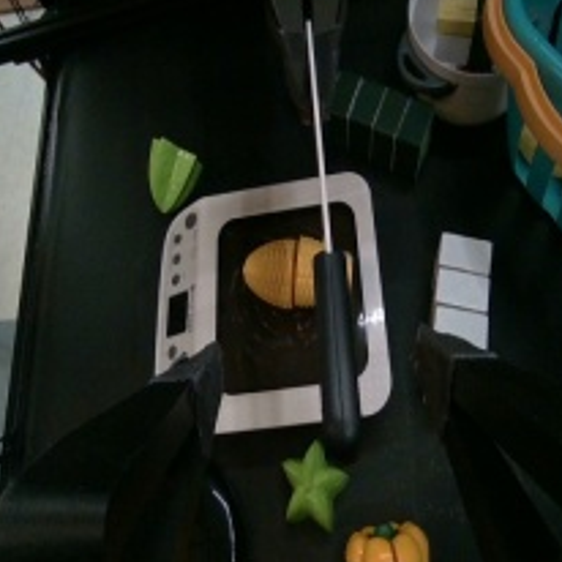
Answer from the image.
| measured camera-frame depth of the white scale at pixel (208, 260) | 356 mm |
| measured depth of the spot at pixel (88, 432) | 91 mm |
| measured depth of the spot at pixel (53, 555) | 70 mm |
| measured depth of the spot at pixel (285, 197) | 366 mm |
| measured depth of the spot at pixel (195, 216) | 375 mm |
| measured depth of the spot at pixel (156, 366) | 339 mm |
